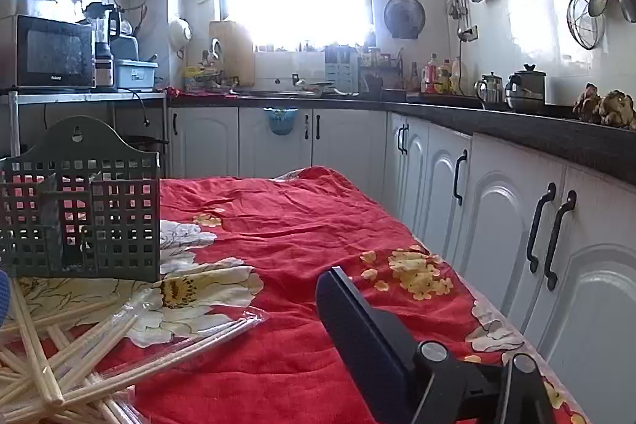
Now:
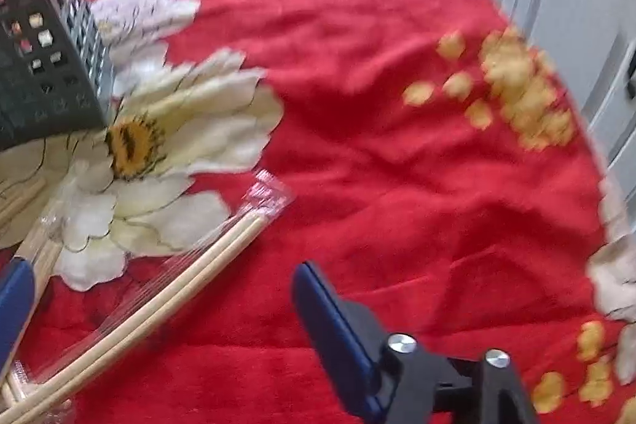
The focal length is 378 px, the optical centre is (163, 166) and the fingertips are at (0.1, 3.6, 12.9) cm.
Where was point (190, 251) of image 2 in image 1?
[210, 335]
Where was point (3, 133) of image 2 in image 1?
[89, 269]
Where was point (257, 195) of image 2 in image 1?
[248, 315]
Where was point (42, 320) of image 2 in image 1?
[115, 356]
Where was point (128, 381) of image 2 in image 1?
[172, 386]
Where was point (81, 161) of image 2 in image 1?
[143, 294]
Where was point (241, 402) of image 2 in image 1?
[246, 392]
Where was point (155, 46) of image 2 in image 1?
[187, 253]
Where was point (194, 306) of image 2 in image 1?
[213, 357]
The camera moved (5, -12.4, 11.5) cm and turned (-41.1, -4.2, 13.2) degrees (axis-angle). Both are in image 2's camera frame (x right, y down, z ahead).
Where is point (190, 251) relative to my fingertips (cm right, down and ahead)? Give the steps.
In image 1: (210, 335)
Lens distortion: too large to triangulate
Depth ≈ 16.1 cm
Right of the camera = (x - centre x) × depth / focal length = (190 - 163) × 16.1 / 378 = 1.2 cm
Down from the camera = (y - centre y) × depth / focal length = (251 - 166) × 16.1 / 378 = 3.6 cm
Offset = (right, down, depth) - fingertips = (1.2, 3.6, 16.1) - (0.1, 3.6, 12.9) = (1.1, 0.0, 3.2) cm
If I closed now, would that point be between the fingertips? no
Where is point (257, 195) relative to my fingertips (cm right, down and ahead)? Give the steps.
In image 1: (248, 315)
Lens distortion: too large to triangulate
Depth ≈ 16.6 cm
Right of the camera = (x - centre x) × depth / focal length = (257 - 163) × 16.6 / 378 = 4.1 cm
Down from the camera = (y - centre y) × depth / focal length = (195 - 166) × 16.6 / 378 = 1.3 cm
Offset = (right, down, depth) - fingertips = (4.1, 1.3, 16.6) - (0.1, 3.6, 12.9) = (4.0, -2.3, 3.7) cm
If I closed now, would that point be between the fingertips? no
